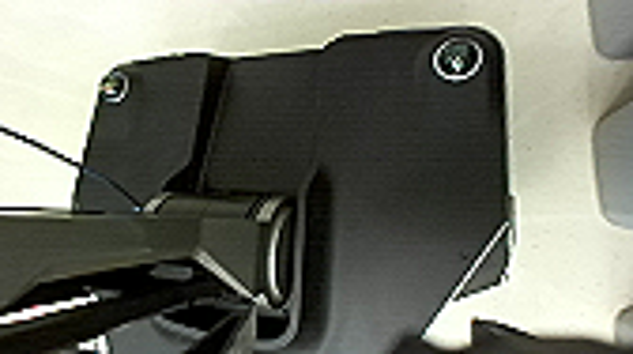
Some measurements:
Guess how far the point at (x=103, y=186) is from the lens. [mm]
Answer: About 550 mm
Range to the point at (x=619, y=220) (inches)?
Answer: About 21.4 in
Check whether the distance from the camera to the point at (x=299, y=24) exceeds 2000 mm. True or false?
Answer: False
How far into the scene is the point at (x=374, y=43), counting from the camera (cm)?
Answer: About 44.6 cm
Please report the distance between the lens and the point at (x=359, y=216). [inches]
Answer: About 16.0 in
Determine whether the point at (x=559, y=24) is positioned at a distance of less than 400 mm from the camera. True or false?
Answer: False
